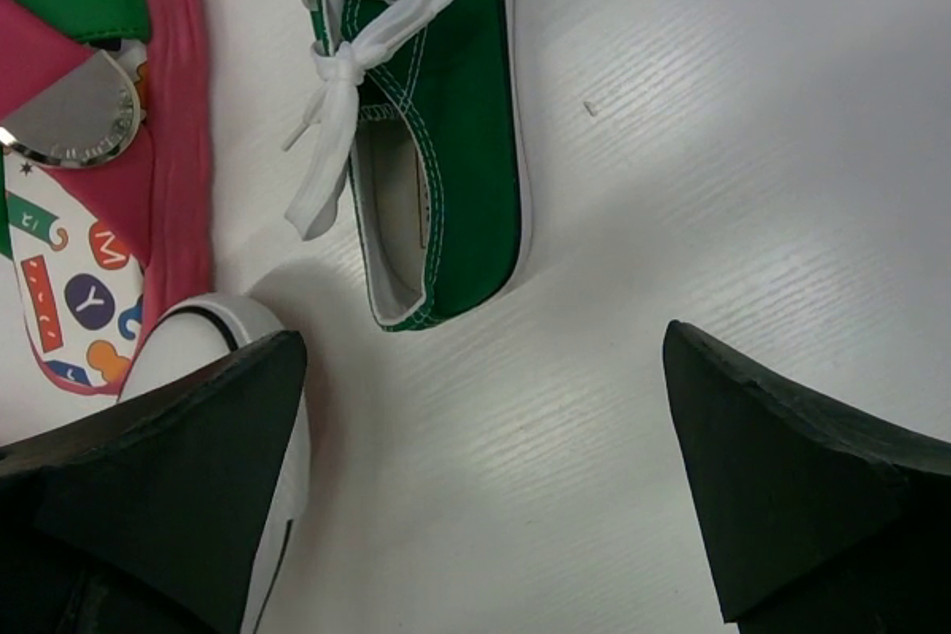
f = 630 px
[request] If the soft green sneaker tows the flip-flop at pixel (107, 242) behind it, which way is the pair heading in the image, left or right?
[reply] Right
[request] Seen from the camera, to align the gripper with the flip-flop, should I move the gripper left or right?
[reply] Left
